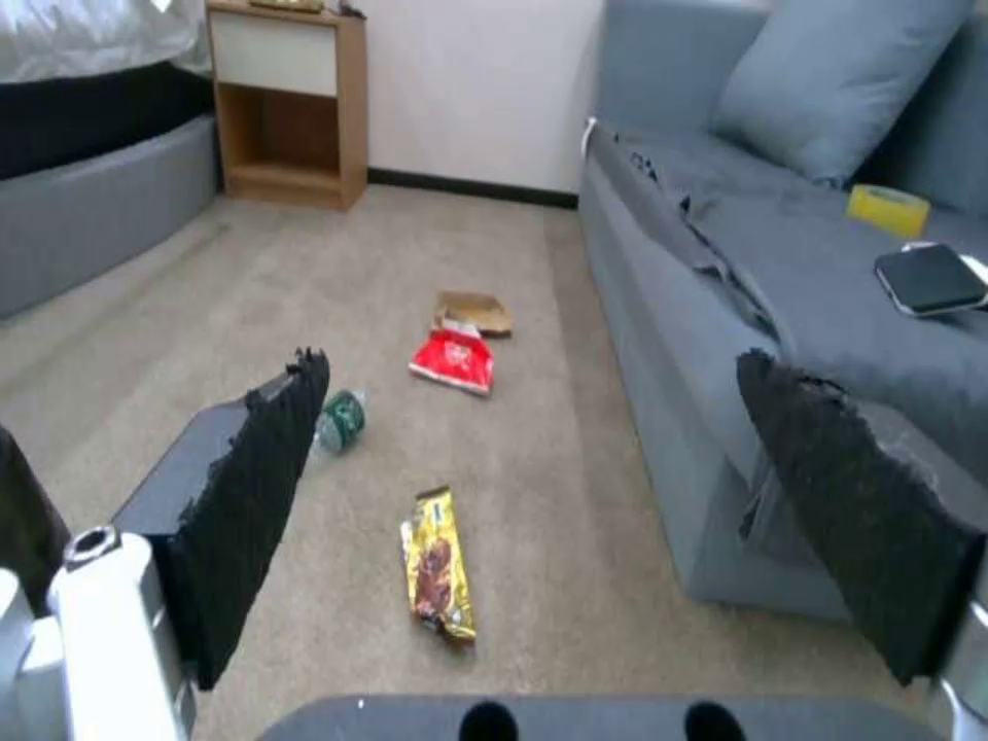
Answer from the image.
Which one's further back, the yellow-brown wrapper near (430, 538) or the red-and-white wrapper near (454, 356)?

My answer is the red-and-white wrapper.

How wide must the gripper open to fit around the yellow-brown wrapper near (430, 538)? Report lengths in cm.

It measures about 7.5 cm.

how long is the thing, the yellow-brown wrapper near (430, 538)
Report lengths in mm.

Looks like 180 mm.

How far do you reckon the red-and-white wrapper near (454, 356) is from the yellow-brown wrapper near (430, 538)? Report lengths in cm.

Just about 36.5 cm.

